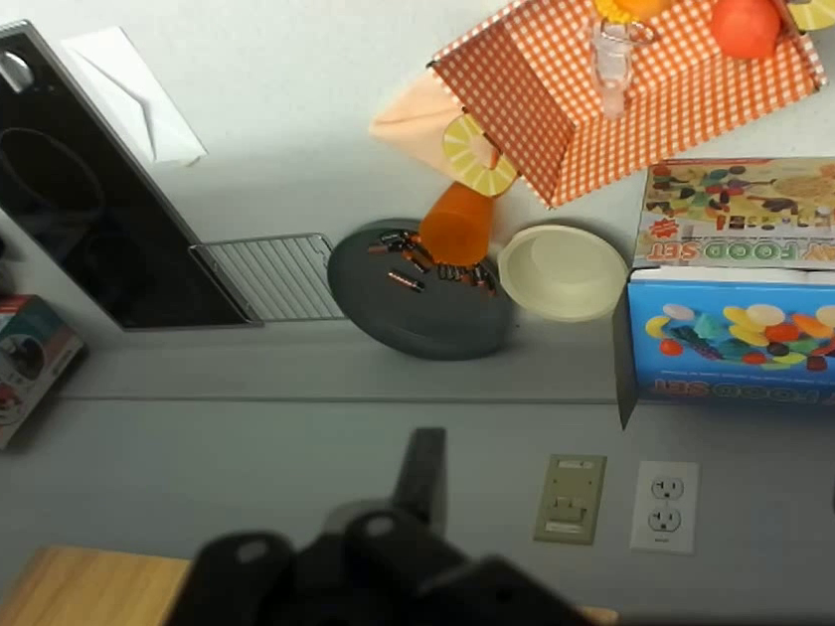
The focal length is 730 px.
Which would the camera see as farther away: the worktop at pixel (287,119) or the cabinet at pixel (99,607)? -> the worktop
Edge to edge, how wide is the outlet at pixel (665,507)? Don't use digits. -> seven centimetres
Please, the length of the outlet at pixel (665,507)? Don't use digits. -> eleven centimetres
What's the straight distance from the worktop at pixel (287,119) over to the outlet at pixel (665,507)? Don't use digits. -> sixty-two centimetres
